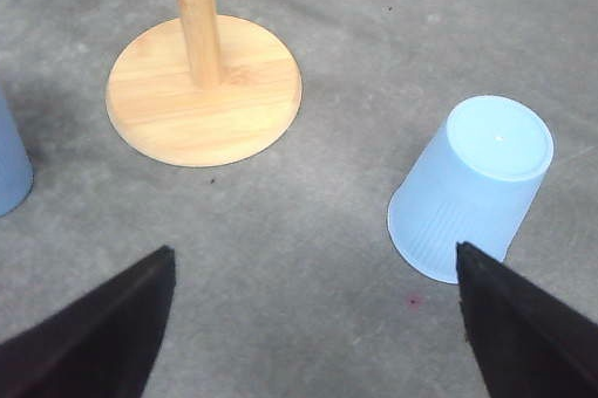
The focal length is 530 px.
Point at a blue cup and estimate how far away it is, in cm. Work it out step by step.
Pixel: (471, 186)
Edge pixels: (417, 161), (525, 215)
Size in pixels = √((525 - 417)² + (215 - 161)²) = 121 px
Actual size ≈ 6.7 cm
Depth = focal length × actual size / size in pixels = 530 × 6.7 / 121 = 29.3 cm
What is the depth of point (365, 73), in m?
0.45
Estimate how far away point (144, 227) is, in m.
0.35
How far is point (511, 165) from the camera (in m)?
0.27
